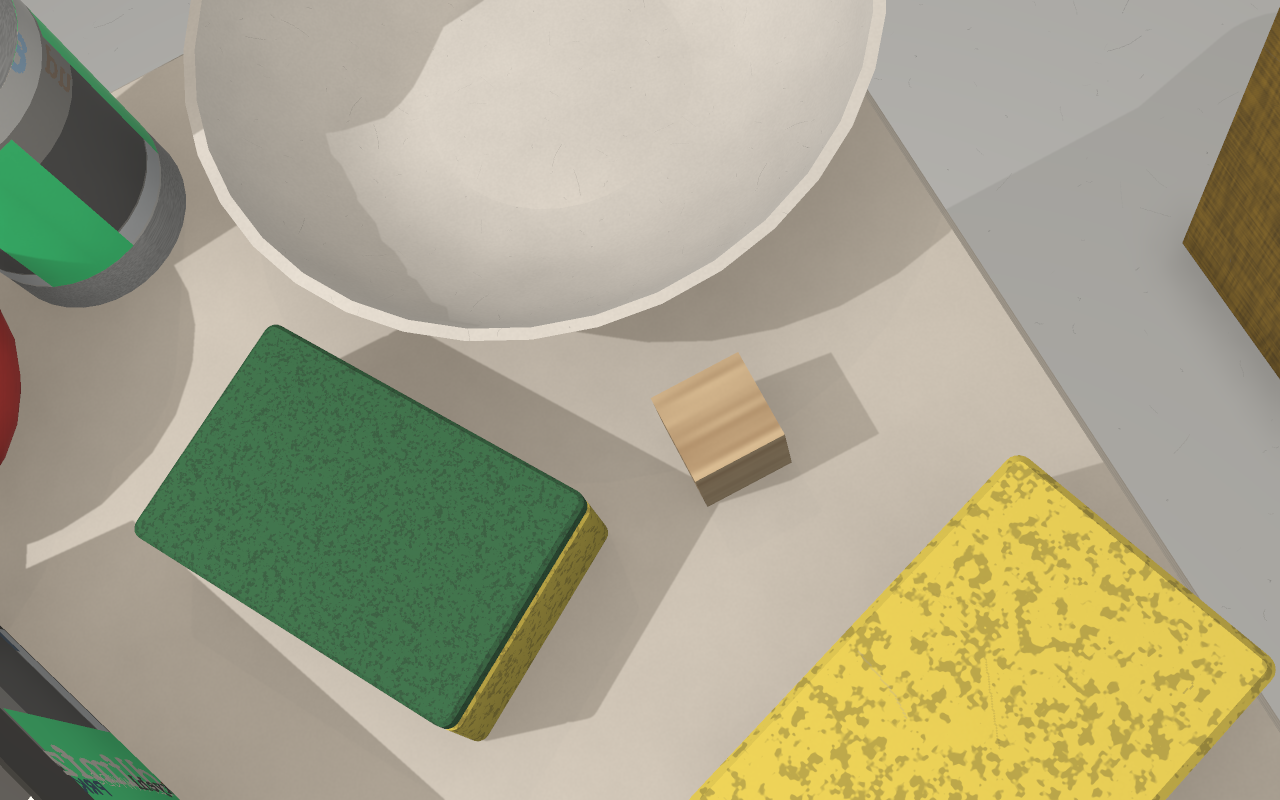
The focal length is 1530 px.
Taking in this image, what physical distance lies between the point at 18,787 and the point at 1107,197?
944 millimetres

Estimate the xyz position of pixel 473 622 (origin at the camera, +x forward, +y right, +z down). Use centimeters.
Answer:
(33.4, -3.6, 4.9)

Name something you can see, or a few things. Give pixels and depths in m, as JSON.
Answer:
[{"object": "sponge", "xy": [375, 531], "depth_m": 0.344}]

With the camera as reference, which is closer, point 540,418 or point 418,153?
point 540,418

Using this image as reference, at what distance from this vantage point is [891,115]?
3.744ft

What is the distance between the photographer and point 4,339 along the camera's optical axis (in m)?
0.374

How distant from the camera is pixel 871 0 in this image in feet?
1.168

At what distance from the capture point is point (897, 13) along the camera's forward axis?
3.831 ft

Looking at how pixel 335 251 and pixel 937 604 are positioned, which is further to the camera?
pixel 335 251

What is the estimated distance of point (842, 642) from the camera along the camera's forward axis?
322 millimetres

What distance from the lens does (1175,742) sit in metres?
0.304

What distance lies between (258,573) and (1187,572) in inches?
31.38

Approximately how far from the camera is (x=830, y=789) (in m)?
0.312

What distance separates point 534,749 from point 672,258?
12.1cm

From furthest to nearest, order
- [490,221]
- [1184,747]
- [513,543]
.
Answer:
[490,221]
[513,543]
[1184,747]

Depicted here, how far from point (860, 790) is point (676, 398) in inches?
3.82

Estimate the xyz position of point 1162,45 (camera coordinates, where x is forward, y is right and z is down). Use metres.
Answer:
(1.123, 0.384, -0.261)

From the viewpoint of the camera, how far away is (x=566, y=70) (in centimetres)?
40.7
